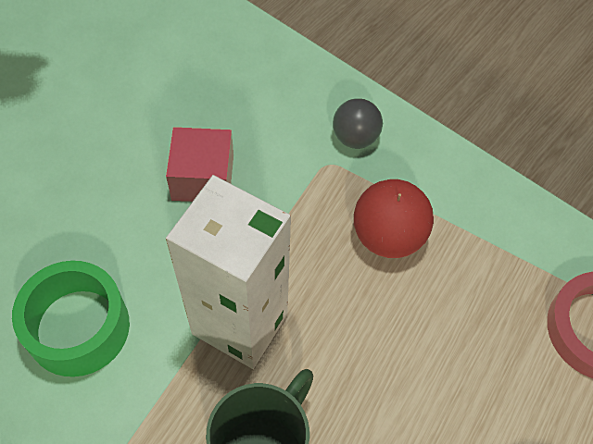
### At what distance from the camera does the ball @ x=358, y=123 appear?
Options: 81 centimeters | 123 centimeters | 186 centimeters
81 centimeters

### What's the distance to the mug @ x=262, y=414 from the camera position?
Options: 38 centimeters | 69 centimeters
69 centimeters

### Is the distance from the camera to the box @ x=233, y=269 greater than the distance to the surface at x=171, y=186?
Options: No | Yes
No

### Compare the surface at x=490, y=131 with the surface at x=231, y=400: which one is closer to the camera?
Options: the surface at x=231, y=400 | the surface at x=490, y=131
the surface at x=231, y=400

